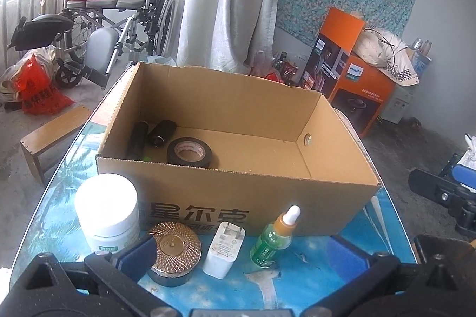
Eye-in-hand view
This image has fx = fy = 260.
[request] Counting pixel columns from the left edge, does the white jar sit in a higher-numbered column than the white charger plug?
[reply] No
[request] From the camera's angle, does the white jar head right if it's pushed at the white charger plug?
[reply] Yes
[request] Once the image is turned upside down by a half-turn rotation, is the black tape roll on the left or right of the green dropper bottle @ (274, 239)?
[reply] Right
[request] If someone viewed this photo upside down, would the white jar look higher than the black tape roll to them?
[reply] Yes
